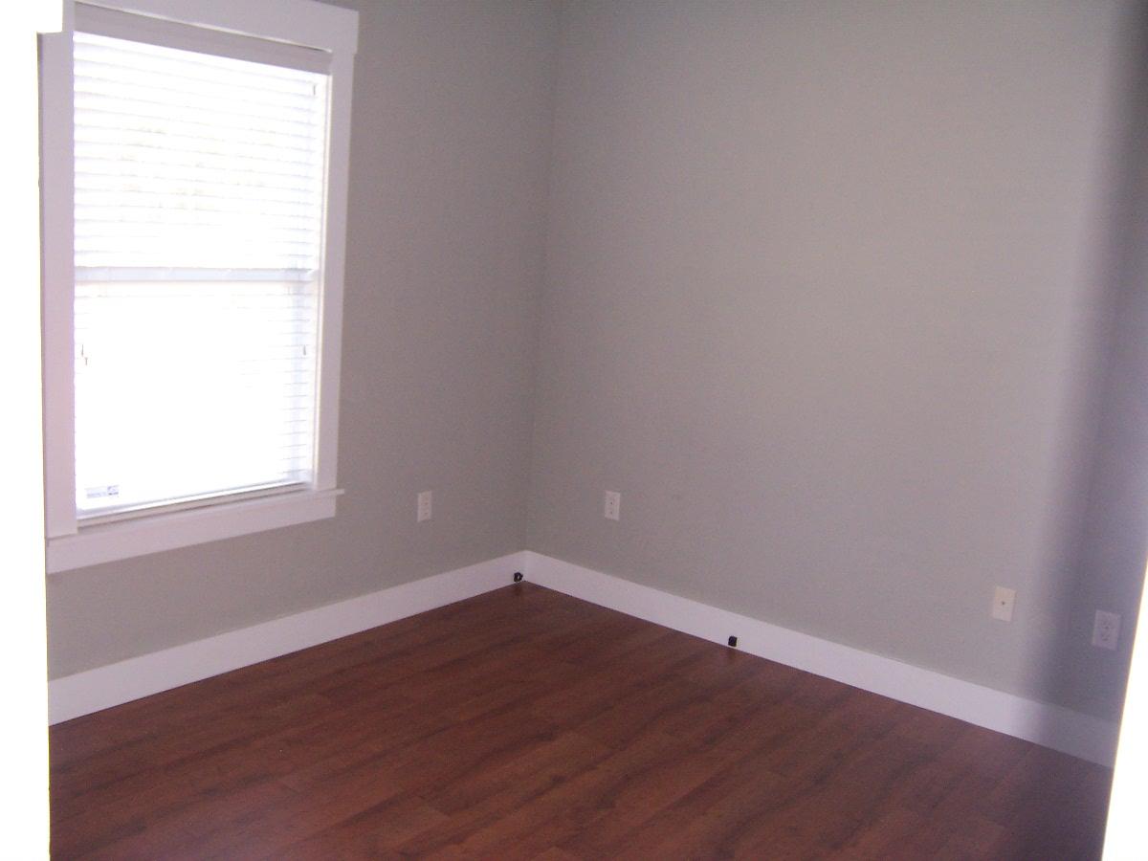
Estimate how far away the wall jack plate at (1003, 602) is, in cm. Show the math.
Endpoints: (1006, 587), (1000, 621)
Actual size ~ 11.2 cm
Apparent size = sqrt((1006 - 1000)**2 + (621 - 587)**2) = 35 px
Focal length ~ 1090 px
Distance = focal length * actual size / apparent size = 1090 * 11.2 / 35 = 348.8 cm
